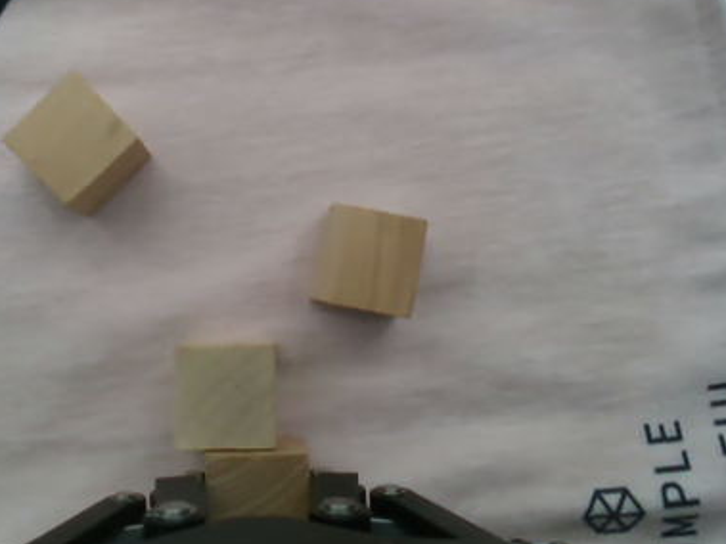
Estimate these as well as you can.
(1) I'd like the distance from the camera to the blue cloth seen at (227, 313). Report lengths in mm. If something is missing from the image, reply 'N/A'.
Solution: N/A
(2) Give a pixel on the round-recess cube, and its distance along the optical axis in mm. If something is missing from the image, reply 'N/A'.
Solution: N/A
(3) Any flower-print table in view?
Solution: no
